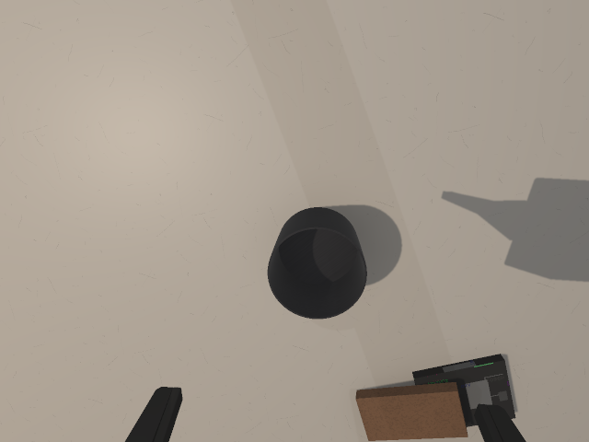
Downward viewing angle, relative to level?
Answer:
73 deg
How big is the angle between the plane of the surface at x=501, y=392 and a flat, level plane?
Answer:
0 deg
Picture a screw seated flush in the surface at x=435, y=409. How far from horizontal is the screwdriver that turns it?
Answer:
80 deg
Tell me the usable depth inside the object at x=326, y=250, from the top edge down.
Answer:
54 millimetres
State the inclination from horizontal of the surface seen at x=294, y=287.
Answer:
89 deg
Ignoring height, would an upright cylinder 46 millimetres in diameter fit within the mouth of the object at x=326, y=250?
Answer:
yes
